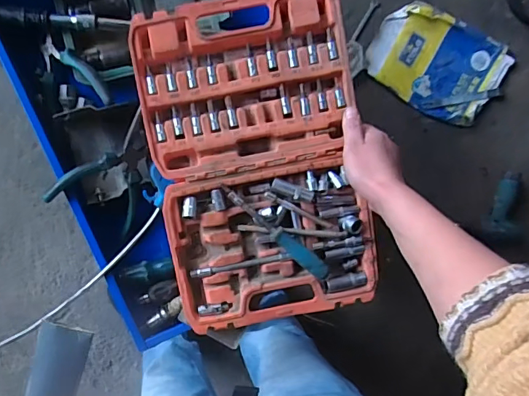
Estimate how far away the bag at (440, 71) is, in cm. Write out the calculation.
Opposite edges: (378, 28), (499, 94)
Actual span ≈ 36.0 cm
Span in pixels = sqrt((499 - 378)^2 + (94 - 28)^2) = 138 px
Focal length ≈ 460 px
Distance from the camera = focal length * actual span / span in pixels = 460 * 36.0 / 138 = 120.0 cm
